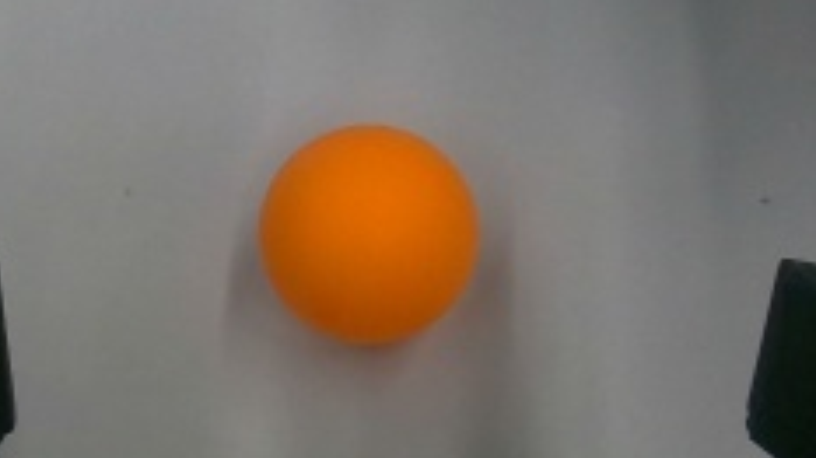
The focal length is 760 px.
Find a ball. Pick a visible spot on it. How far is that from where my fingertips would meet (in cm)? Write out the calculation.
Where the fingertips would meet: at (376, 285), depth: about 11.4 cm
Ball: at (369, 235), depth: about 12.7 cm
Forward = object depth - fingertip depth = 12.7 - 11.4 = 1.3 cm
Right of the fingertips: about 0.0 cm
Down from the fingertips: about -0.7 cm
Straight-line distance = sqrt(forward^2 + right^2 + down^2) = sqrt(1.3^2 + 0.0^2 + (-0.7)^2) = 1.5 cm
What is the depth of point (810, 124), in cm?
16.2
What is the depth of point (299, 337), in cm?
16.1
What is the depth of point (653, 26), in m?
0.17
